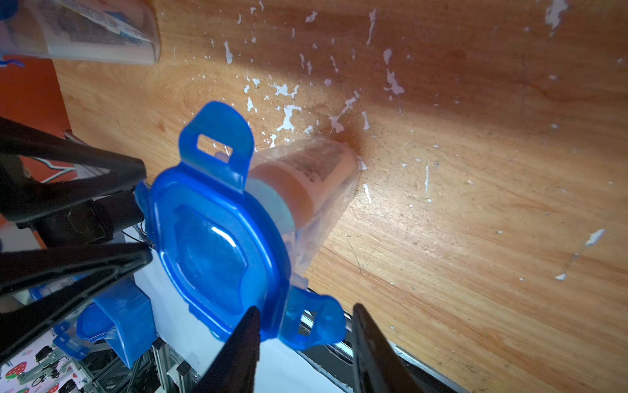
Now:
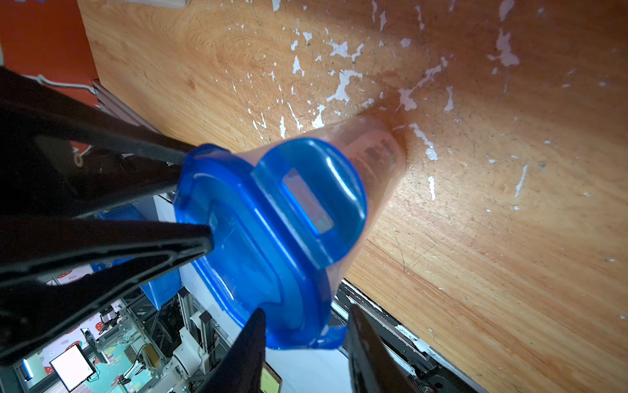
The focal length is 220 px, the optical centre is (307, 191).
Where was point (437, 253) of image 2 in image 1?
[382, 251]
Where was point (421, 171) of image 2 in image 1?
[356, 180]
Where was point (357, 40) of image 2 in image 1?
[293, 82]
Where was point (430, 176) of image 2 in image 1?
[364, 183]
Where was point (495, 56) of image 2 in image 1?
[388, 88]
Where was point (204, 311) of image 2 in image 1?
[182, 362]
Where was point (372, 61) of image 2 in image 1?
[306, 97]
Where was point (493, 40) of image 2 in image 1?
[384, 77]
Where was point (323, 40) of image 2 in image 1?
[269, 84]
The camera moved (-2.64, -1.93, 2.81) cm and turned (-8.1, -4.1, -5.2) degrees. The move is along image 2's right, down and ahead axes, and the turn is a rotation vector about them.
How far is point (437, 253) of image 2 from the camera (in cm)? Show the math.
In image 1: (382, 251)
Lens distortion: small
With the camera's turn undone = (382, 251) rotated by (8.1, 4.1, 5.2) degrees = (393, 227)
Disparity in x = 393 - 437 = -44 px
Pixels from centre = 393 - 307 = 86 px
Depth = (focal length · move right - pixels from centre · move ahead) / disparity = (220 · (-2.64) - 86 · 2.81) / (-44) = (-580.8 - 241.66) / (-44) = -822.46 / (-44) = 18.7 cm
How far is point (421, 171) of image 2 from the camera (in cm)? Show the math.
In image 1: (356, 180)
Lens distortion: small
With the camera's turn undone = (356, 180) rotated by (8.1, 4.1, 5.2) degrees = (376, 153)
Disparity in x = 376 - 421 = -45 px
Pixels from centre = 376 - 307 = 69 px
Depth = (focal length · move right - pixels from centre · move ahead) / disparity = (220 · (-2.64) - 69 · 2.81) / (-45) = (-580.8 - 193.89) / (-45) = -774.69 / (-45) = 17.2 cm
